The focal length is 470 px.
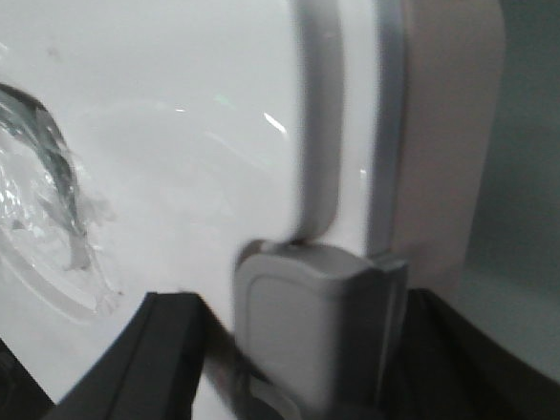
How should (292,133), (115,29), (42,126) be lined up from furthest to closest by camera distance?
1. (42,126)
2. (115,29)
3. (292,133)

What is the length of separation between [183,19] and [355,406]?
0.260 ft

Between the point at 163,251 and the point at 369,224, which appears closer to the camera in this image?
the point at 369,224

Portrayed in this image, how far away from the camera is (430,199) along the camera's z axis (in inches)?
3.53

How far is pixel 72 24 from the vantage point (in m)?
0.112

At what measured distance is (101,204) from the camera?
0.422 feet

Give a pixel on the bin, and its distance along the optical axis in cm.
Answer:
(168, 106), 10.0 cm

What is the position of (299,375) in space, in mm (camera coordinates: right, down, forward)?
(4, 31, 91)

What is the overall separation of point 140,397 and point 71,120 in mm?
77

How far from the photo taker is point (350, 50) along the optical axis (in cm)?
7.4

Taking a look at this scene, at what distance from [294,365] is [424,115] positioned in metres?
0.051

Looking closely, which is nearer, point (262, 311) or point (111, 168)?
point (262, 311)

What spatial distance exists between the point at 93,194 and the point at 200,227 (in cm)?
4.1

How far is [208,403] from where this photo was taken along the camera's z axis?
121 mm

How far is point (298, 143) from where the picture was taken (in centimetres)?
8.0

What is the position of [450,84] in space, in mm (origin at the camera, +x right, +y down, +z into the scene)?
(29, -21, 80)

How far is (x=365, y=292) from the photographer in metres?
0.081

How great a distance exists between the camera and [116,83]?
11.1cm
